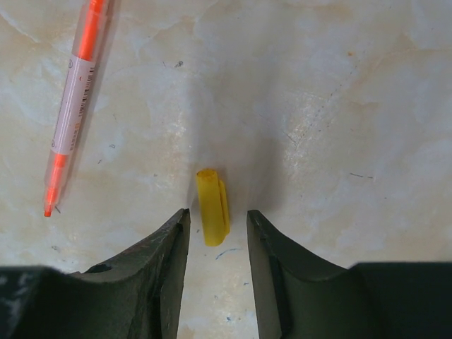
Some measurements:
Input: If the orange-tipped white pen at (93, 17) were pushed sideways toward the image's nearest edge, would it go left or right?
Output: left
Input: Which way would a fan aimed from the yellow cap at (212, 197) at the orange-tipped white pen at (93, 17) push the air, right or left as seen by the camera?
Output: left
